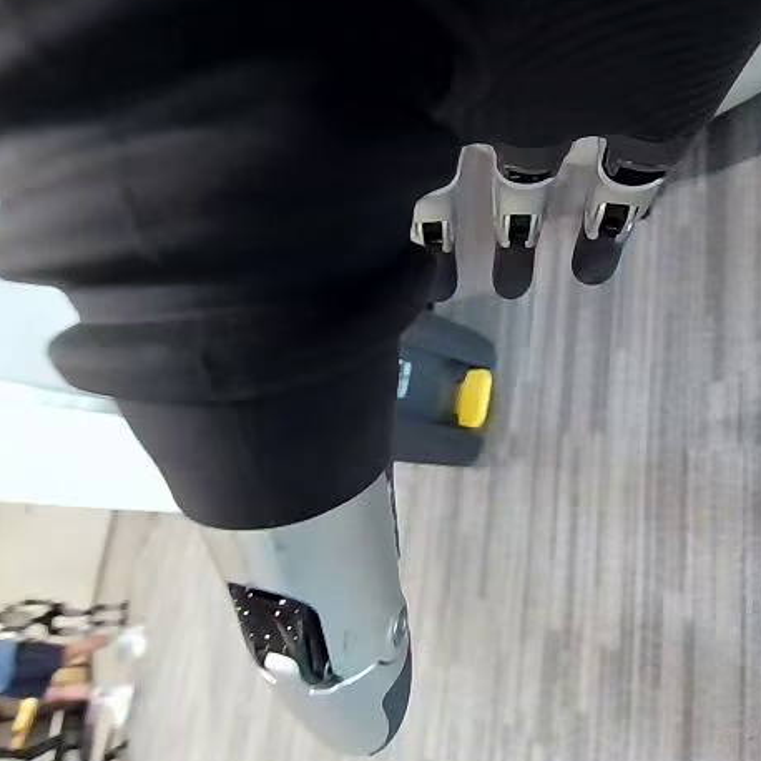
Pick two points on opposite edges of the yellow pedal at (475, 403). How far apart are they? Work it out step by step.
True size ~ 11.8 cm
Edges: (475, 369), (475, 427)
Size in the image = 427 - 369 = 58 px
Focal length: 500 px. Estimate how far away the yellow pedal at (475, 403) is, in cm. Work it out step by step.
Distance from the camera = focal length * true size / size in the image = 500 * 11.8 / 58 = 101.7 cm
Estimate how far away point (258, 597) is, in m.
0.066
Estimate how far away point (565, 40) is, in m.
0.057
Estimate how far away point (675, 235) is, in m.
0.742
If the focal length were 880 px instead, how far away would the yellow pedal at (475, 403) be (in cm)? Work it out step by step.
Distance from the camera = focal length * true size / size in the image = 880 * 11.8 / 58 = 179.0 cm
